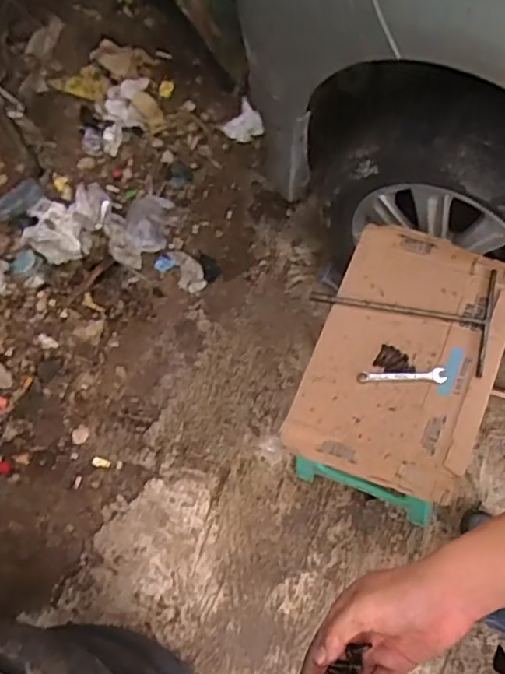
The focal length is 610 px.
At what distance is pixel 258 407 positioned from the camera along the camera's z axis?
56.95 inches

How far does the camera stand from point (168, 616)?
1281mm

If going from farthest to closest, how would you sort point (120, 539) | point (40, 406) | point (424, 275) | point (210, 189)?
point (210, 189), point (40, 406), point (120, 539), point (424, 275)

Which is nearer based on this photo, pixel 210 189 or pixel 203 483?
pixel 203 483

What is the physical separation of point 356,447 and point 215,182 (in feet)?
3.241

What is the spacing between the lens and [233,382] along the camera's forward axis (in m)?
1.479

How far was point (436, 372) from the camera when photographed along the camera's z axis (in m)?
0.948

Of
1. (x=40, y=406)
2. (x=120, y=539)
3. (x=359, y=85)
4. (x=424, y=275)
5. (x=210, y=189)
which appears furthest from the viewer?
(x=210, y=189)

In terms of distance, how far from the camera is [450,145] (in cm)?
100.9

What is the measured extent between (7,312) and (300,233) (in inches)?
29.48

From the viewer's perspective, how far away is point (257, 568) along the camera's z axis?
51.24 inches

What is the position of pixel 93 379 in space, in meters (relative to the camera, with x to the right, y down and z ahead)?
(-0.379, 0.112, 1.511)

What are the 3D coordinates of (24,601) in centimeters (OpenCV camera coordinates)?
(-50.5, 58.9, 131.7)

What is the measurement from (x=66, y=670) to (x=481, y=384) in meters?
0.746

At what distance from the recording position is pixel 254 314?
1.546 m

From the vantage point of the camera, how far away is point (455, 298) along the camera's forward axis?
98.9cm

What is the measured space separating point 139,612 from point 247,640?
0.249m

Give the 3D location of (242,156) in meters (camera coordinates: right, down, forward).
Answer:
(-0.018, -0.458, 1.694)

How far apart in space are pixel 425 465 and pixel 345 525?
19.00 inches

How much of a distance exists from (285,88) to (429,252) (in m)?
0.458

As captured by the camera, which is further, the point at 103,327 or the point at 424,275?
the point at 103,327

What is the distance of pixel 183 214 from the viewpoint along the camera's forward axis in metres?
1.654
